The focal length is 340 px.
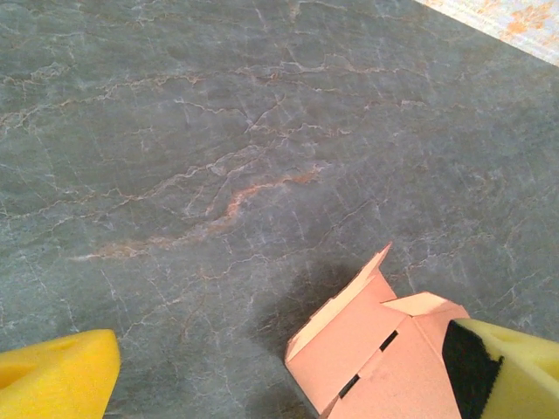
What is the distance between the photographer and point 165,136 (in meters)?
0.227

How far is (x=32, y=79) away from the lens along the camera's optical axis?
0.658ft

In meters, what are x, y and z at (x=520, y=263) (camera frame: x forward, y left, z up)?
(0.356, -0.256, -0.055)

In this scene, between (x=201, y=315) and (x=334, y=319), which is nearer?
(x=201, y=315)

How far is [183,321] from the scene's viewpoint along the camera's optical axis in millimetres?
201

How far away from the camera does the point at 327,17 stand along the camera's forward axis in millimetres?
330

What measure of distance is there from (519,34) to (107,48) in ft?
1.738

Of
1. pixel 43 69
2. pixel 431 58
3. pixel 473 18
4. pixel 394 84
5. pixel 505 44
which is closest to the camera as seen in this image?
pixel 43 69

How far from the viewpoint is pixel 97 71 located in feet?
0.717

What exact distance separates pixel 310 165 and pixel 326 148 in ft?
0.079

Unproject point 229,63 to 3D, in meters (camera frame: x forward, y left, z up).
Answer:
(0.265, 0.036, 0.114)

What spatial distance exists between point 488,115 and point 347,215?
0.267 m

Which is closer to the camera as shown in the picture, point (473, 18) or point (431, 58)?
point (431, 58)

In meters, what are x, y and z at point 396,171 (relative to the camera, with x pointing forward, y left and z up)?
(0.313, -0.111, 0.035)

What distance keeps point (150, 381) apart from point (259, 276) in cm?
8.7

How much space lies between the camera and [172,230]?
21.2cm

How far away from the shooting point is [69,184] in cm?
19.4

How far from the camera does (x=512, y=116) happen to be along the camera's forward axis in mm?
433

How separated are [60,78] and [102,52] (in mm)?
33

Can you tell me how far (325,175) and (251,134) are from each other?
6.7cm

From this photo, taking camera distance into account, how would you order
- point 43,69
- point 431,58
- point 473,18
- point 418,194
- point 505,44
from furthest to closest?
point 505,44 → point 473,18 → point 431,58 → point 418,194 → point 43,69

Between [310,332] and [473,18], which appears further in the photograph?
[473,18]

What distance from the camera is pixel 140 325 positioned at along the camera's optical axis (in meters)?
0.191
